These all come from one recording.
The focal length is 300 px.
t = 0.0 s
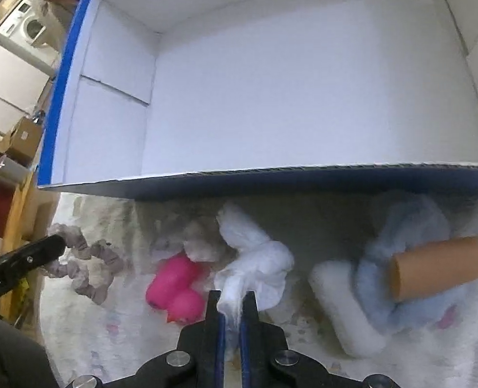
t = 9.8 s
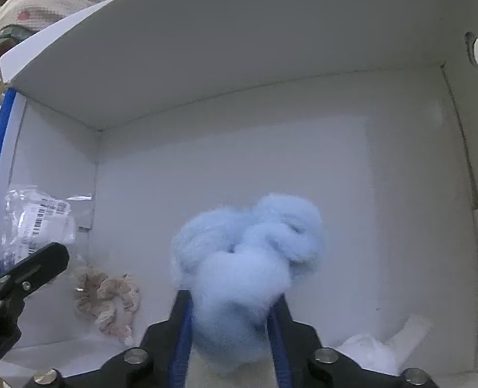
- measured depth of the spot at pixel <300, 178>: 19.9cm
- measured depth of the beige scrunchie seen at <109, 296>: 22.3cm
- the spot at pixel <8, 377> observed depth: 11.9cm
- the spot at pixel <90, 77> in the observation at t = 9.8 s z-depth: 20.5cm
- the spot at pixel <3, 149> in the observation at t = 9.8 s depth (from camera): 18.6cm
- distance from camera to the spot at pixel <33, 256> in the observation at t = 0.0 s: 18.3cm
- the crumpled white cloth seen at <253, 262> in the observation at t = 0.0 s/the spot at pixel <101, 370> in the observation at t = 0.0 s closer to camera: The crumpled white cloth seen at <253, 262> in the observation at t = 0.0 s
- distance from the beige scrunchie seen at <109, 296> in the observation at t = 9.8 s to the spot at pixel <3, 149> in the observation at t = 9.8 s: 15.3cm
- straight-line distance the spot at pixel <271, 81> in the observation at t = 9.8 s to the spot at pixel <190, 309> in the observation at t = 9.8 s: 18.2cm
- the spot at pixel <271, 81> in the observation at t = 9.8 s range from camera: 22.3cm
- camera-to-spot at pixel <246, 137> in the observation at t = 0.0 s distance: 25.4cm
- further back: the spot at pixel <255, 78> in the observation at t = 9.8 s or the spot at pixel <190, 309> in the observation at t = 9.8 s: The spot at pixel <255, 78> in the observation at t = 9.8 s
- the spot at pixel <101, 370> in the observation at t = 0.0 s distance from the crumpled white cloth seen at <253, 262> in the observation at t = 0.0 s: 22.0cm
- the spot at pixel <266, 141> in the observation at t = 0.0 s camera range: 24.4cm
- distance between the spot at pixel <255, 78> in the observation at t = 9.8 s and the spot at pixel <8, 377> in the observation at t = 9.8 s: 27.5cm
